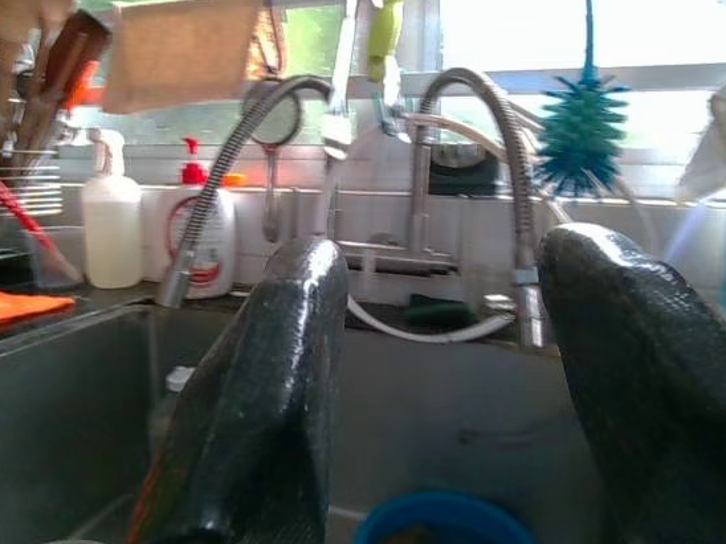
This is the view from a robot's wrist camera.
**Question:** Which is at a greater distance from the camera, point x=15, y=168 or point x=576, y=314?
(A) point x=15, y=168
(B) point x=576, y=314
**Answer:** (A) point x=15, y=168

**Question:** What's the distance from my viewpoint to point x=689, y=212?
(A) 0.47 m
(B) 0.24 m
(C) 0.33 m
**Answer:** (A) 0.47 m

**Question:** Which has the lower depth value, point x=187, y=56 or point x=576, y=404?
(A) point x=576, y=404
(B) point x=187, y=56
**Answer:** (A) point x=576, y=404

